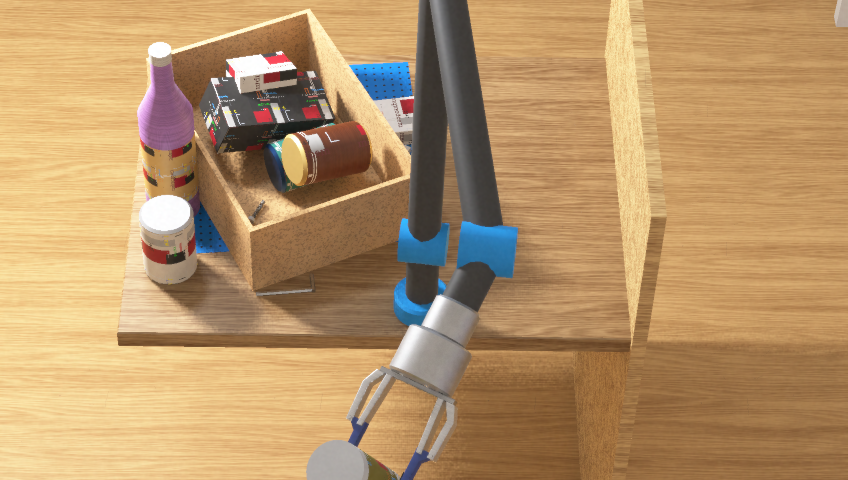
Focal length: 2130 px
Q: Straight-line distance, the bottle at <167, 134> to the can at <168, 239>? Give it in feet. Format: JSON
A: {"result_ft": 0.5}
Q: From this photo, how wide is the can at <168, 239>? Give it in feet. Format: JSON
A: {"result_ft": 0.2}
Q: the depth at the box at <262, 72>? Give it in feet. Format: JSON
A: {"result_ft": 10.0}
